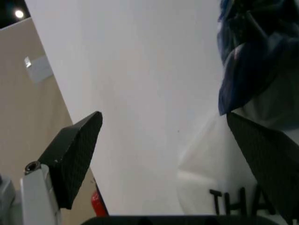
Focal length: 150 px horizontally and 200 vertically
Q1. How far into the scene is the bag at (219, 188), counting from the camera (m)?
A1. 0.162

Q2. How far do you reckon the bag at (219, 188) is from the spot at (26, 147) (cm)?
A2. 201.6

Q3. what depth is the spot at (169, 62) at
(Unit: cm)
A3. 20.3

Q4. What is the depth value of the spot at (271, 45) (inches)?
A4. 3.8

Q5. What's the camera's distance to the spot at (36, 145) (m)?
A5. 1.678

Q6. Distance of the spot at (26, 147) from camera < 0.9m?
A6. No.

